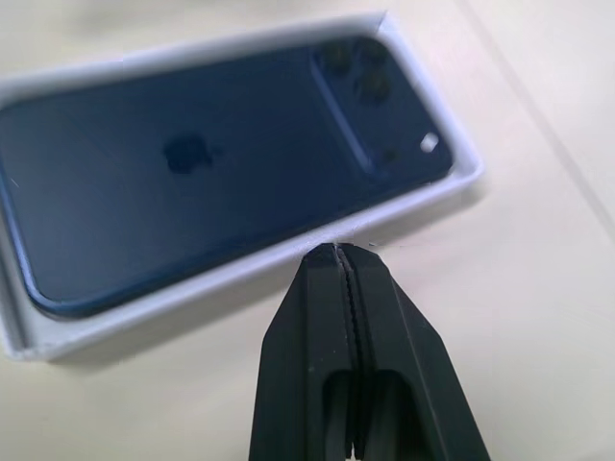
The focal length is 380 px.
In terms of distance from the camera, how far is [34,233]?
11.6 centimetres

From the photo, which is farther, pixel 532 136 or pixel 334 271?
pixel 532 136

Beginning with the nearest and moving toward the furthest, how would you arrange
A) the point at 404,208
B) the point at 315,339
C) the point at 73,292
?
the point at 315,339, the point at 73,292, the point at 404,208

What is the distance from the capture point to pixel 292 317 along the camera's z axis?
6.8 cm

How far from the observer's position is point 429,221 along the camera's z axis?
16.9 cm

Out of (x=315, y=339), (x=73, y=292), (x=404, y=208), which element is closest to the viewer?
(x=315, y=339)

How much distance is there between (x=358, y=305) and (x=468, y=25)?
0.772ft

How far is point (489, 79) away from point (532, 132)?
40mm

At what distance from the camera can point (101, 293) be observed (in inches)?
4.66

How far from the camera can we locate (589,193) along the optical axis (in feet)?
0.682

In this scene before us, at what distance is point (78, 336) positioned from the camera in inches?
4.69

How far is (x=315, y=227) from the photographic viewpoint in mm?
142

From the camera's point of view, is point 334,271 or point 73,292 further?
point 73,292

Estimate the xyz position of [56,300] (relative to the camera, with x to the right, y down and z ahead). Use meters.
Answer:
(-0.075, 0.021, 0.115)

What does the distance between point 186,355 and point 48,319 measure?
0.044 m

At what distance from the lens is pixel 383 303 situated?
0.225ft

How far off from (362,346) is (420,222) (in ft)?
0.380

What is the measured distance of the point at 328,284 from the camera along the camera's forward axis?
0.073 m

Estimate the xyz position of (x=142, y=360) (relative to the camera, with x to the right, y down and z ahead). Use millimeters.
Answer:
(-53, 43, 124)

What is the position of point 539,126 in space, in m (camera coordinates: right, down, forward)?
(0.138, -0.060, 0.218)

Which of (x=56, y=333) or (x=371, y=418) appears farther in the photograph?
(x=56, y=333)
